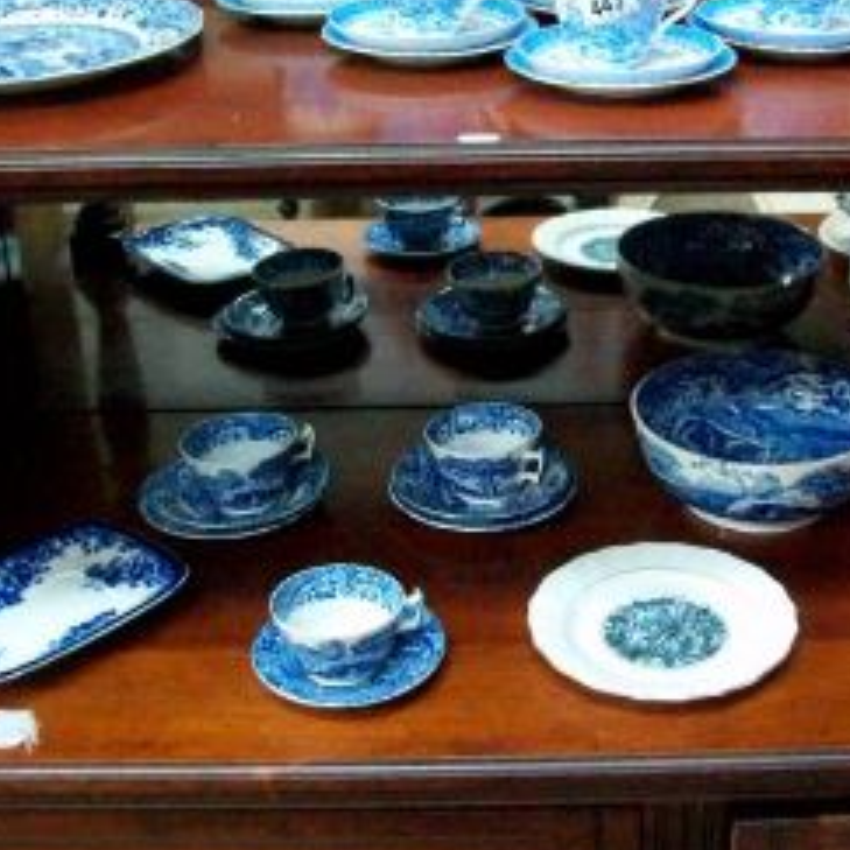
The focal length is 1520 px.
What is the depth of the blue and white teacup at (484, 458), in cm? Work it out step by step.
Opposite edges: (423, 449), (547, 449)
Actual size: about 7.1 cm
Size in the image = 547 - 423 = 124 px
Depth = focal length * actual size / size in the image = 1520 * 7.1 / 124 = 87.0 cm
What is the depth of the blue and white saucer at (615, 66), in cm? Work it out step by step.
Opposite edges: (503, 64), (737, 61)
Actual size: about 10.8 cm
Size in the image = sqrt((737 - 503)^2 + (64 - 61)^2) = 234 px
Depth = focal length * actual size / size in the image = 1520 * 10.8 / 234 = 70.2 cm
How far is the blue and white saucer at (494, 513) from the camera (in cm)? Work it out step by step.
Opposite edges: (386, 488), (578, 492)
Actual size: about 11.0 cm
Size in the image = sqrt((578 - 386)^2 + (492 - 488)^2) = 192 px
Depth = focal length * actual size / size in the image = 1520 * 11.0 / 192 = 87.1 cm
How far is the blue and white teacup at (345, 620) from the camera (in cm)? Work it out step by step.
Opposite edges: (267, 610), (425, 610)
Actual size: about 7.8 cm
Size in the image = 425 - 267 = 158 px
Depth = focal length * actual size / size in the image = 1520 * 7.8 / 158 = 75.0 cm
